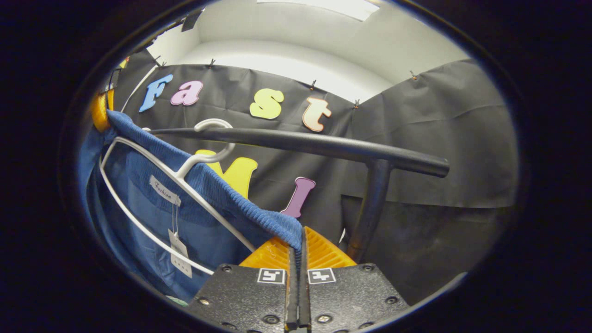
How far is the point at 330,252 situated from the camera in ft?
0.293

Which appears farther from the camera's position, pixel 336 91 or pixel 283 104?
pixel 336 91

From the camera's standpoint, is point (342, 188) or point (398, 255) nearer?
point (398, 255)

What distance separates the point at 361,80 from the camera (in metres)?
1.426

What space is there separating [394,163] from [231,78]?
1.037m

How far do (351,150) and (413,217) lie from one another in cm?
55.7

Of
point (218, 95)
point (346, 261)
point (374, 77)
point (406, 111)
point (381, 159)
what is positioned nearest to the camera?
point (346, 261)

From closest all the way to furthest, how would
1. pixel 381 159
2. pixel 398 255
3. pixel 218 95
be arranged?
pixel 381 159 < pixel 398 255 < pixel 218 95

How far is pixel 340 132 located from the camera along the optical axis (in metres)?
0.958

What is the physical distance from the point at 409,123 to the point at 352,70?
1.594 m

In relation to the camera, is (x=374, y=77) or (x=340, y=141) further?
(x=374, y=77)

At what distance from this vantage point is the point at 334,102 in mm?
967

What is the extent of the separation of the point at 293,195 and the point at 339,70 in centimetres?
168.9

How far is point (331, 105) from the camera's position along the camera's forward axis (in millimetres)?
953

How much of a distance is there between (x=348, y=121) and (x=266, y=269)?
111.2 centimetres

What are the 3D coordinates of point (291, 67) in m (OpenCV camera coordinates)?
(-0.051, -0.982, 0.951)

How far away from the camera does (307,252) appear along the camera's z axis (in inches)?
3.64

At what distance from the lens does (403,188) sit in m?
0.483

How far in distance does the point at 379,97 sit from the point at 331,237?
1.058 metres

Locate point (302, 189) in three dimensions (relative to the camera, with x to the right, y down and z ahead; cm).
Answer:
(2.9, 12.4, 83.0)

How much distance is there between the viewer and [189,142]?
2.098 ft

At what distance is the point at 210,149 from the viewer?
70.3 cm

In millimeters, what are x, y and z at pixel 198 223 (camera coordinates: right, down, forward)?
(-135, 83, 155)
